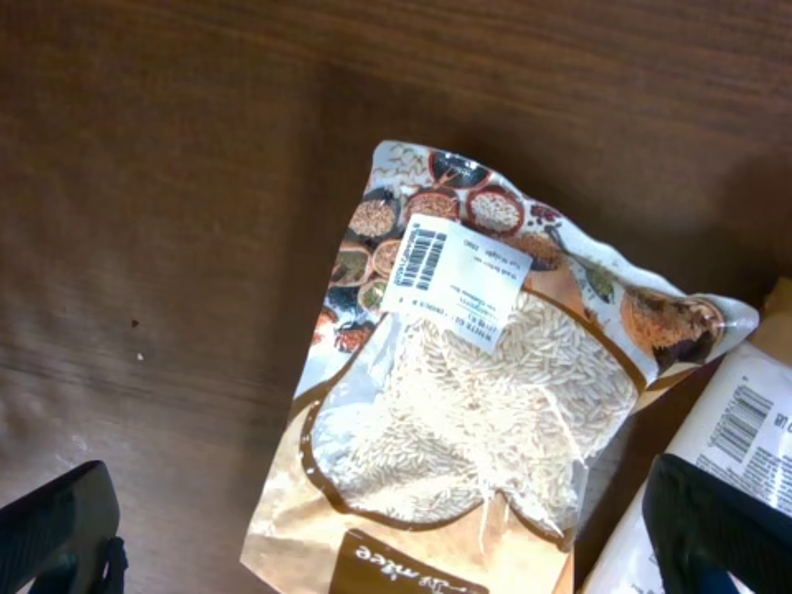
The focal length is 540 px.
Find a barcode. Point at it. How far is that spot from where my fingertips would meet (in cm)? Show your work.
Where the fingertips would meet: at (379, 488), depth: about 9.5 cm
Barcode: at (743, 418), depth: about 18.4 cm
Ahead = object depth - fingertip depth = 18.4 - 9.5 = 8.9 cm
Right of the fingertips: about 12.5 cm
Down from the fingertips: about 0.8 cm
Distance = sqrt(ahead^2 + right^2 + down^2) = sqrt(8.9^2 + 12.5^2 + 0.8^2) = 15.4 cm
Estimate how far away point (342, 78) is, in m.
0.203
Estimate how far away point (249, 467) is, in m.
0.260
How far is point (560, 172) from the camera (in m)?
0.203
